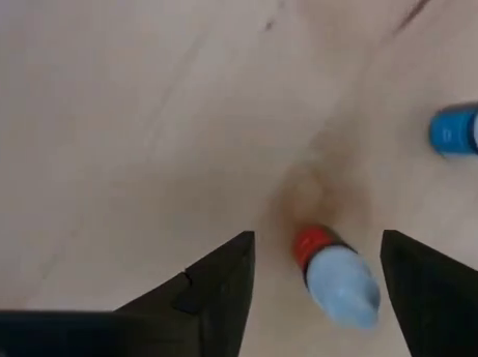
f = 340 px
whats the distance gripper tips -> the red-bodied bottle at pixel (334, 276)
19 millimeters
